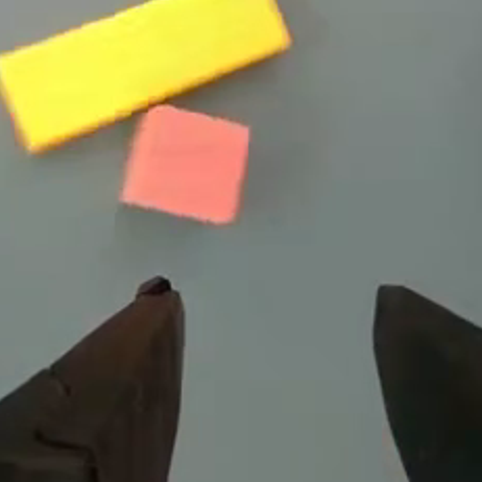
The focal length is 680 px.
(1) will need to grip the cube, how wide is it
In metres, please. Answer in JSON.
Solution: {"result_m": 0.035}
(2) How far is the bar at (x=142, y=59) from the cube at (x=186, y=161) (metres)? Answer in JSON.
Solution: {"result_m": 0.035}
